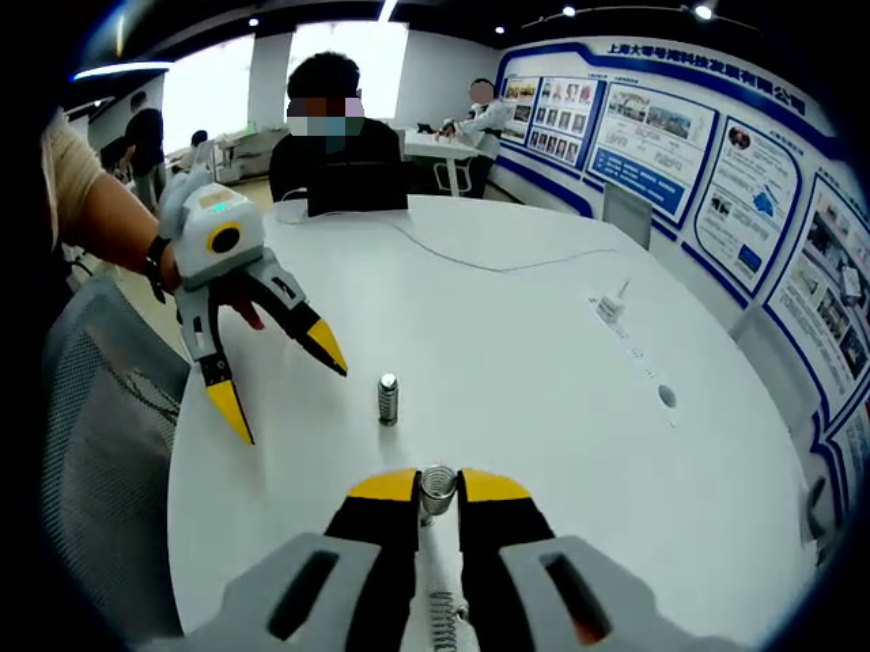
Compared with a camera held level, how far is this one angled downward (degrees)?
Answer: 42
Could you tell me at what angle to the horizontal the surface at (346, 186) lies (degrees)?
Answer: 82
